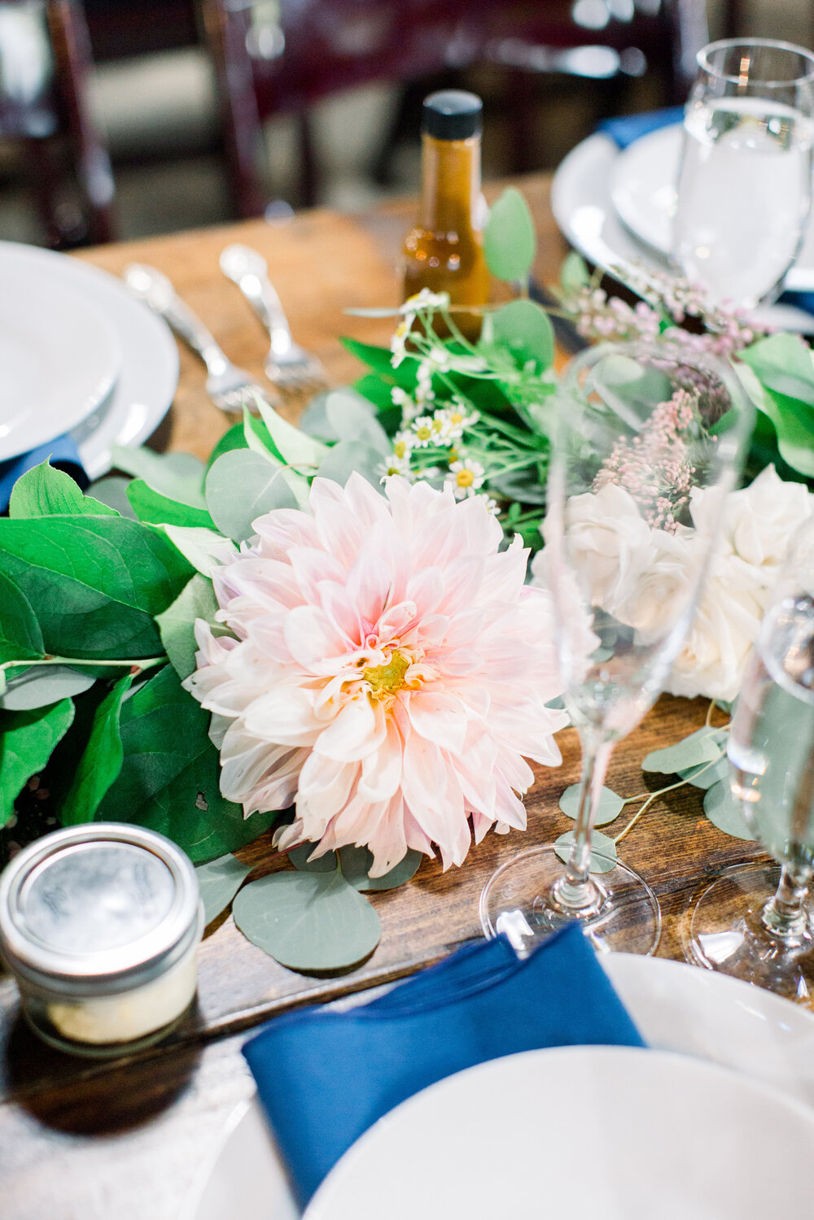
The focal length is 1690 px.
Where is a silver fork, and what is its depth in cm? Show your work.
Pixel: (195, 338)
Edge pixels: (131, 263), (251, 409)
Size in pixels = sqrt((251 - 131)^2 + (409 - 263)^2) = 189 px
True size: about 10.6 cm
Depth = focal length * true size / size in pixels = 1690 * 10.6 / 189 = 94.8 cm
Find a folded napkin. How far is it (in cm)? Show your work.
Pixel: (422, 1041)
Edge pixels: (265, 1107), (601, 971)
Size in pixels = sqrt((601 - 265)^2 + (1107 - 971)^2) = 362 px
True size: about 11.9 cm
Depth = focal length * true size / size in pixels = 1690 * 11.9 / 362 = 55.6 cm
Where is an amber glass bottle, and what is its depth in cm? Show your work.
Pixel: (450, 206)
Edge pixels: (450, 89), (455, 321)
Size in pixels = sqrt((455 - 450)^2 + (321 - 89)^2) = 232 px
True size: about 11.6 cm
Depth = focal length * true size / size in pixels = 1690 * 11.6 / 232 = 84.5 cm
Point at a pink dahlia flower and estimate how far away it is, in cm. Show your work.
Pixel: (381, 673)
Edge pixels: (330, 482), (447, 866)
Size in pixels = sqrt((447 - 330)^2 + (866 - 482)^2) = 401 px
True size: about 14.5 cm
Depth = focal length * true size / size in pixels = 1690 * 14.5 / 401 = 61.1 cm
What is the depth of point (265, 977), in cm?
58.9
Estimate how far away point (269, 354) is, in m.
0.933
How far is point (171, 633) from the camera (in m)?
0.629
